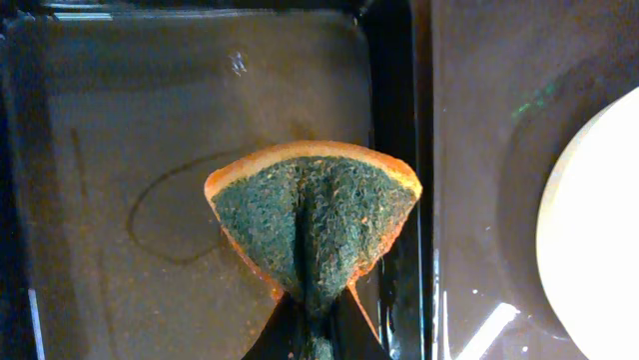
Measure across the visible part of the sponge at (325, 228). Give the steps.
True span ≈ 5.1 cm
Edges: (260, 273), (412, 171)
Span in the image = √((412 - 260)² + (273 - 171)²) = 183 px
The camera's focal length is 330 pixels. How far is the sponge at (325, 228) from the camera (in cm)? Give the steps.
Depth = focal length × true span / span in the image = 330 × 5.1 / 183 = 9.2 cm
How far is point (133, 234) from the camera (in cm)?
16.0
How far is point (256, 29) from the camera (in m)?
0.161
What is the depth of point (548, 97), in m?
0.190
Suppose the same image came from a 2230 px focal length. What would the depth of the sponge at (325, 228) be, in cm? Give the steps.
Depth = focal length × true span / span in the image = 2230 × 5.1 / 183 = 62.1 cm
